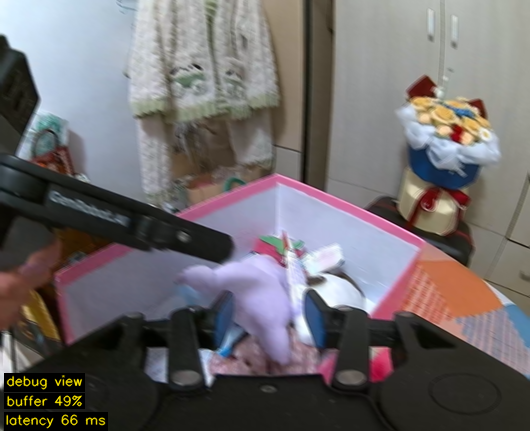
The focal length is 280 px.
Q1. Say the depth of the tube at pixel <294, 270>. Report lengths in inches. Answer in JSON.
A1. {"result_in": 9.9}

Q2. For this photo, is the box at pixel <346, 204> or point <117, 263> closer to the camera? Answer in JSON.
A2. {"result": "point <117, 263>"}

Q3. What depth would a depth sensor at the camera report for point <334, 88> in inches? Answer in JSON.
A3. {"result_in": 33.1}

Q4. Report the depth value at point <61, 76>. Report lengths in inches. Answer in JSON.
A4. {"result_in": 35.9}

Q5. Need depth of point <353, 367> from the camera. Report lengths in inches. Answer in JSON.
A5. {"result_in": 2.3}

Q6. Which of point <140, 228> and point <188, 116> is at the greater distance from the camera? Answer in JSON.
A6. {"result": "point <188, 116>"}

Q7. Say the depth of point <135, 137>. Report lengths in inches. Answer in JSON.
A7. {"result_in": 53.1}

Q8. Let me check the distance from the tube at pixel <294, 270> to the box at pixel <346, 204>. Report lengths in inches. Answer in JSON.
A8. {"result_in": 3.7}

